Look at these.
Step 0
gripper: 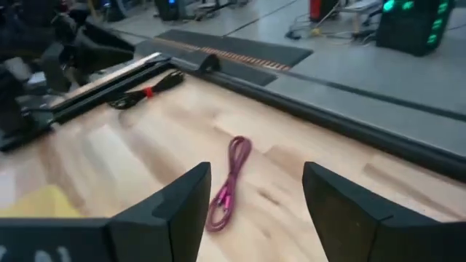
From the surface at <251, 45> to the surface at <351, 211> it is 3132 millimetres.
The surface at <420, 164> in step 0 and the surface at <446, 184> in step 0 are 31 millimetres apart.
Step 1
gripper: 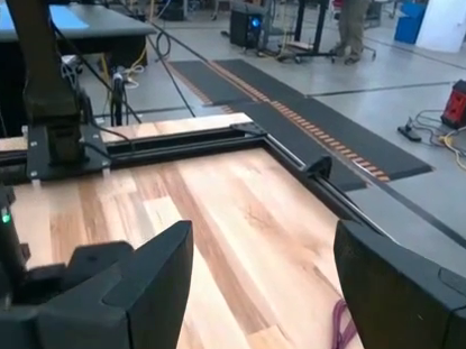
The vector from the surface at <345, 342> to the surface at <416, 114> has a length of 3466 millimetres.
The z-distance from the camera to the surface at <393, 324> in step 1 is 75 millimetres.
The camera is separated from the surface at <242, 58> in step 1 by 4589 millimetres.
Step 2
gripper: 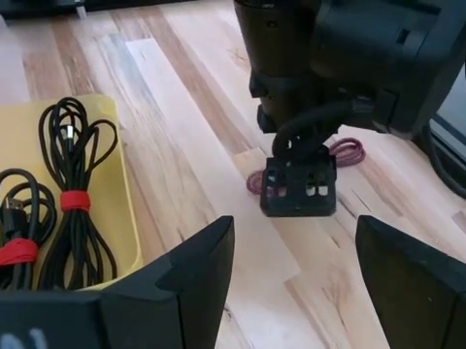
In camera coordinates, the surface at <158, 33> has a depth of 508 millimetres.
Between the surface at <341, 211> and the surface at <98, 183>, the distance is 243 millimetres.
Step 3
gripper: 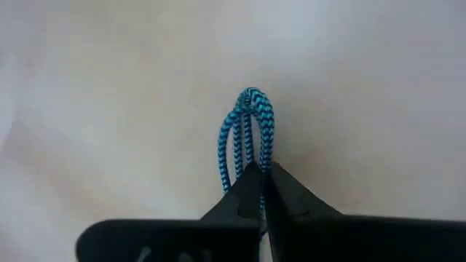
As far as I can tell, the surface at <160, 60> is 118 millimetres from the camera.
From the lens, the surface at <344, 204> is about 109 millimetres away.
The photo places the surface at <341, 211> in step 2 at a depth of 313 millimetres.
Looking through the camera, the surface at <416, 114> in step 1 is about 3372 millimetres away.
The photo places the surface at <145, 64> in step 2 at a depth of 453 millimetres.
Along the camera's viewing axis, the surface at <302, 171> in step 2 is 237 millimetres out.
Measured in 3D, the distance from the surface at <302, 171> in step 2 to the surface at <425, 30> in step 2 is 132 millimetres.
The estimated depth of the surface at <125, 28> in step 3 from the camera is 119 millimetres.
